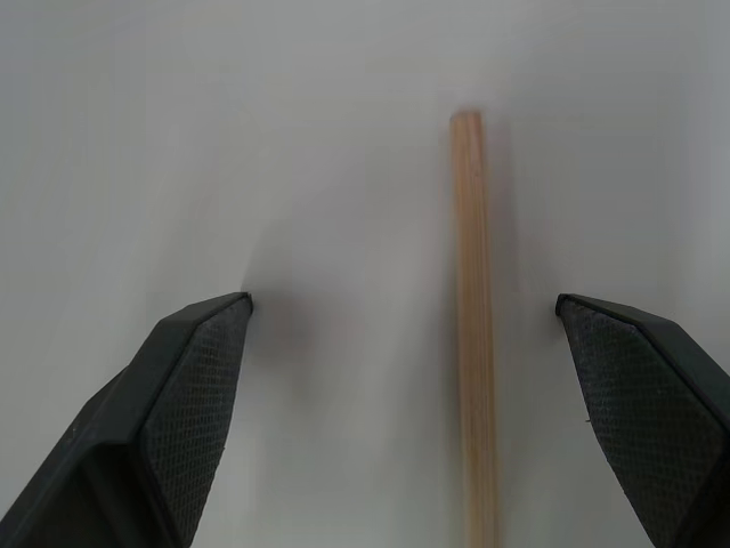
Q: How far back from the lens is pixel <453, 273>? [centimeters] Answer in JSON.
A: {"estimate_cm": 10.1}
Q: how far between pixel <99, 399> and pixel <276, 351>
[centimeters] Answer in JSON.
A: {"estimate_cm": 4.4}
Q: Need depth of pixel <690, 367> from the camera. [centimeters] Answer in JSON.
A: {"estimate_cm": 6.5}
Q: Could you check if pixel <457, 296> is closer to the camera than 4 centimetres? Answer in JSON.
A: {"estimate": false}
